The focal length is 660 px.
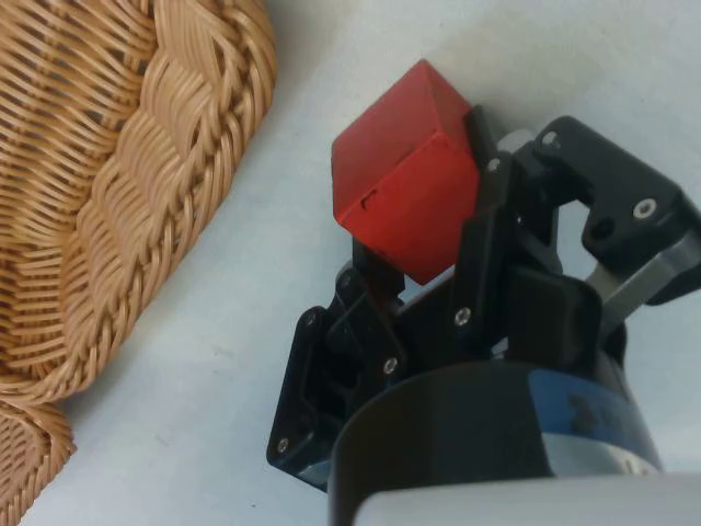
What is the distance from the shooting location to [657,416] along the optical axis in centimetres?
40.6

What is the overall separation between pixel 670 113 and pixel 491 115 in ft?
0.229

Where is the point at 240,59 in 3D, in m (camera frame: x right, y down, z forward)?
(-0.030, -0.058, 0.180)

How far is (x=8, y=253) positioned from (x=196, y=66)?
0.427ft

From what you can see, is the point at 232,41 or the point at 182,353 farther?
the point at 182,353

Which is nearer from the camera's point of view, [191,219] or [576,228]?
[191,219]

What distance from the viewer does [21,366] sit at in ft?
0.861

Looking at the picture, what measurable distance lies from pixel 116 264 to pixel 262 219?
3.00 inches

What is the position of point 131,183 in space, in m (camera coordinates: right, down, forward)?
(-0.078, -0.032, 0.238)

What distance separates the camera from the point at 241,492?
462mm

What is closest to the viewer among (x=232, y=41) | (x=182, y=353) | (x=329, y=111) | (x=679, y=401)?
(x=232, y=41)

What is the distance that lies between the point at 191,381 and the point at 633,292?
0.279 m

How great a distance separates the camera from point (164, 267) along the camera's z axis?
8.89 inches

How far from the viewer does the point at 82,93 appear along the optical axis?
23.2cm

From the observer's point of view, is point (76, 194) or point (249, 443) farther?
point (249, 443)

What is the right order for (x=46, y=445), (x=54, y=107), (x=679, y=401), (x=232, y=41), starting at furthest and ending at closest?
(x=679, y=401) > (x=46, y=445) > (x=54, y=107) > (x=232, y=41)

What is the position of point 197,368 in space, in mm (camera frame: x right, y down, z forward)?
(-85, 52, 367)

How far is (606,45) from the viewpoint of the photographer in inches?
9.53

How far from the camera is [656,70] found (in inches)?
9.81

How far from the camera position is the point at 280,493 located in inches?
18.26

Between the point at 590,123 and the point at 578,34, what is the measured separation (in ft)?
0.127

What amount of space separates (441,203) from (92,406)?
27.1cm

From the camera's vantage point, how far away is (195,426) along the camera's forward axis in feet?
1.330
